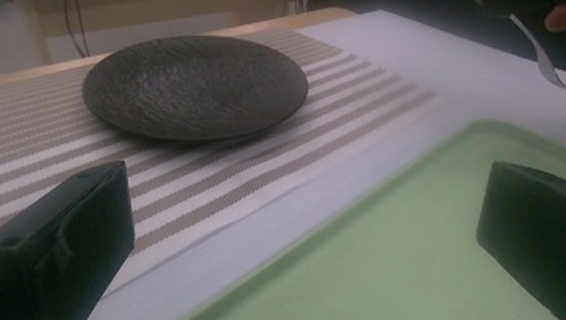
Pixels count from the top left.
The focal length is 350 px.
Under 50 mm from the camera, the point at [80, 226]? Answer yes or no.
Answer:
No
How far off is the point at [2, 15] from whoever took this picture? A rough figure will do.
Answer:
About 2387 mm
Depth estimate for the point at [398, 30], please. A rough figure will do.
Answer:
About 572 mm
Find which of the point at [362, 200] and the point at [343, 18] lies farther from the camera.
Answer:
The point at [343, 18]
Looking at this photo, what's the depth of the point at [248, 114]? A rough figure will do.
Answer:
About 314 mm
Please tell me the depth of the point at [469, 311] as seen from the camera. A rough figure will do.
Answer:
About 195 mm
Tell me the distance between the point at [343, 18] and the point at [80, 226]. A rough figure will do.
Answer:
About 603 mm
